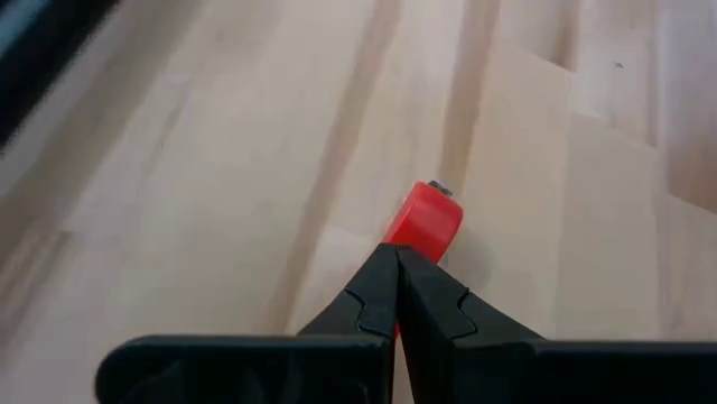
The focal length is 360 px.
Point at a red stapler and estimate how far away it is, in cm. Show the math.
Pixel: (425, 221)
Edge pixels: (401, 206), (454, 236)
Apparent span = √((454 - 401)² + (236 - 206)²) = 61 px
True span ≈ 1.7 cm
Distance = focal length · true span / apparent span = 360 · 1.7 / 61 = 10.0 cm
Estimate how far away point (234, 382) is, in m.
0.04
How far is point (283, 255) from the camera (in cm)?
9.9
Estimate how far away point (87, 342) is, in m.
0.08
